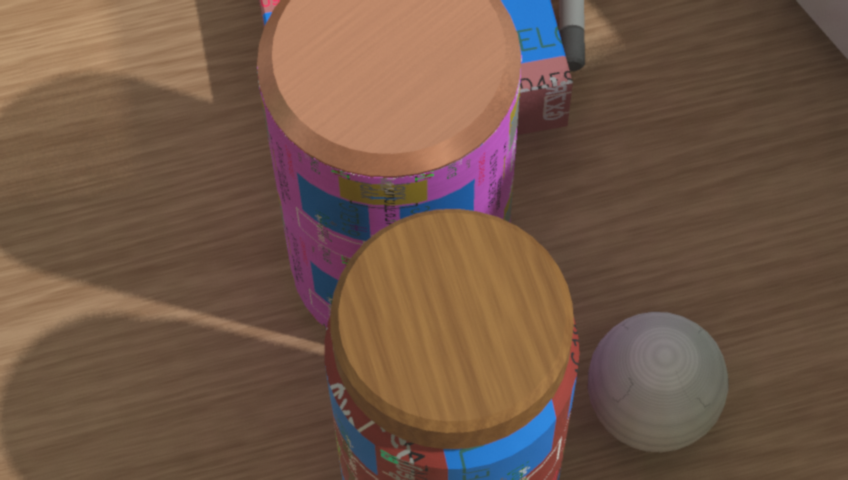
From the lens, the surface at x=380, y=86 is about 0.464 m away.
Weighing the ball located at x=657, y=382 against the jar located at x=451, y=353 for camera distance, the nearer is the jar.
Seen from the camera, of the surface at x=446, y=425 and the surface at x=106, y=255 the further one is the surface at x=106, y=255.
